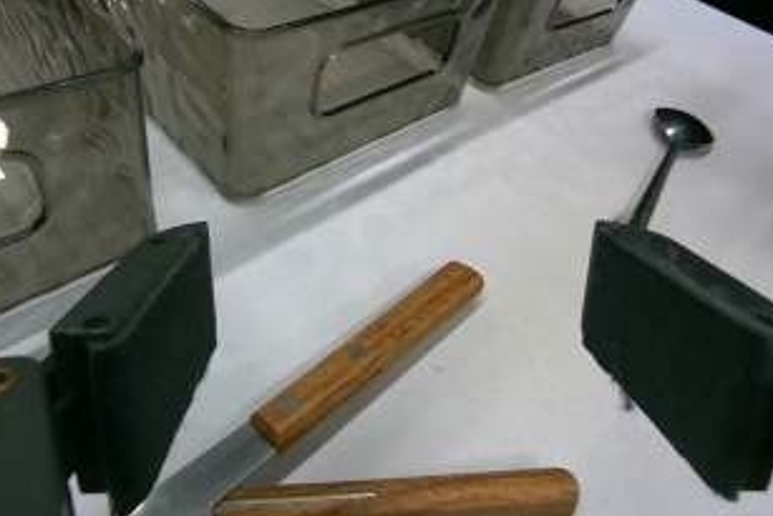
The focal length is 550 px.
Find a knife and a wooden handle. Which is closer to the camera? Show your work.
Knife: pixel (195, 487), depth ≈ 13.7 cm
Wooden handle: pixel (389, 336), depth ≈ 17.6 cm
Compare the depths: 13.7 < 17.6
Closer: knife
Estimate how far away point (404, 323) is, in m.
0.181
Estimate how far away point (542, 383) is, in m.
0.189
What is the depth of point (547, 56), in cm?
33.0
